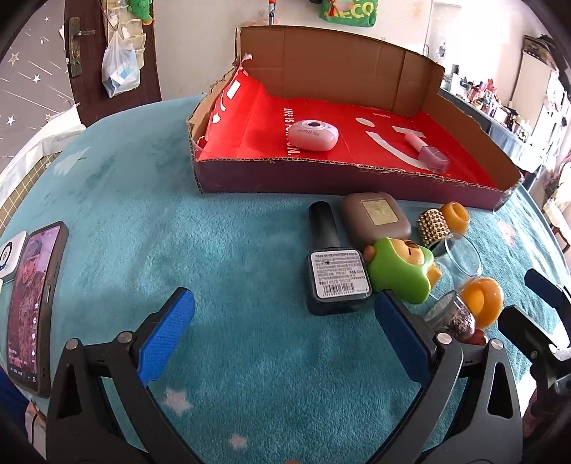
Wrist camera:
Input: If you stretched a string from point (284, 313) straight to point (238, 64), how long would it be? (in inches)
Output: ~13.3 in
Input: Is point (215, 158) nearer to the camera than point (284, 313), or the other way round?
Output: Point (284, 313) sits closer.
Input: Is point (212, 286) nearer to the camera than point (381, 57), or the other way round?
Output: point (212, 286)
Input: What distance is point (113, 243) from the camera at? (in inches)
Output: About 5.4 in.
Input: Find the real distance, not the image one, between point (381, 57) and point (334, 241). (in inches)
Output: Best guess: 14.1 in.
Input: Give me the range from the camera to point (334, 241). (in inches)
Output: I'd estimate 5.3 in.
